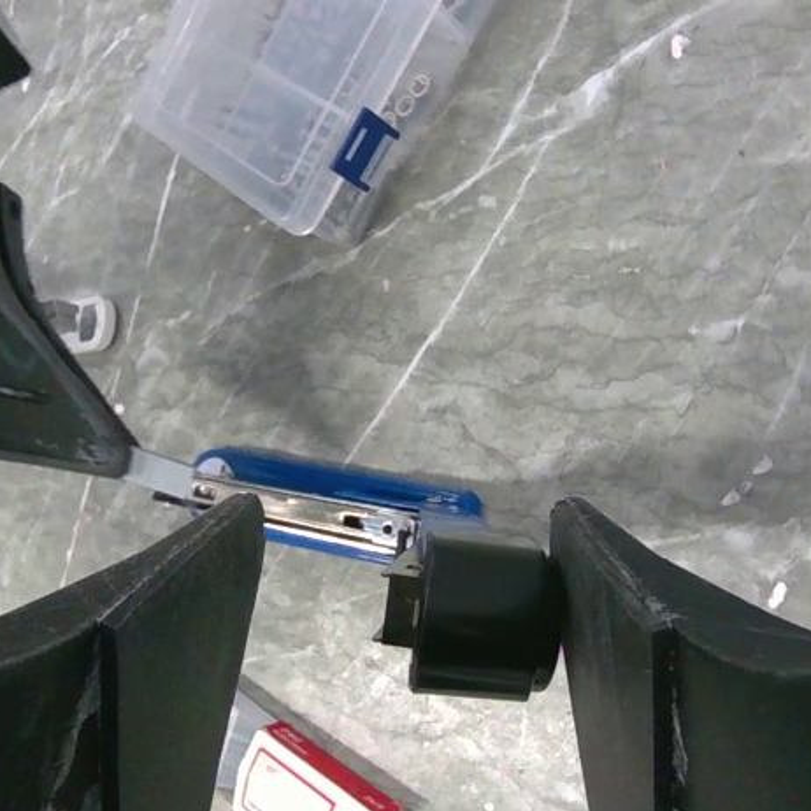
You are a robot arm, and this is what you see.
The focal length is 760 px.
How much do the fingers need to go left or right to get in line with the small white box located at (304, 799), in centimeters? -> 4.4 cm left
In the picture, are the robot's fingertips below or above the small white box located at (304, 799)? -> above
